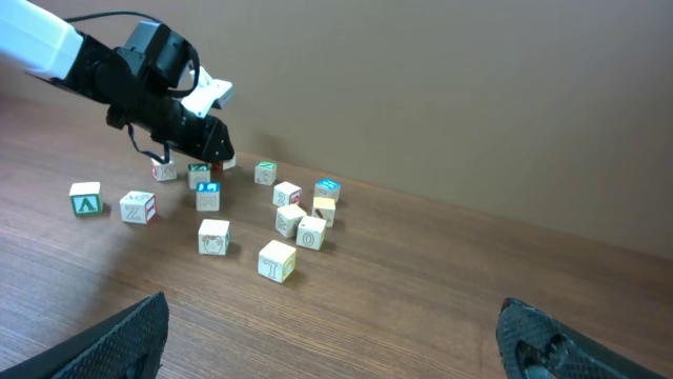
Which way, right or left, should the small wooden cube seen at <85, 191> be shifted to be centred horizontally in the image?
=> Right
Would you say the claw sits to the left of the cream oval-marked cube seen at <274, 264>? Reply YES or NO.
=> NO
which way does the cream oval-marked cube seen at <274, 264> move in the image to get to the small wooden cube seen at <85, 191>, up or down?
=> Up
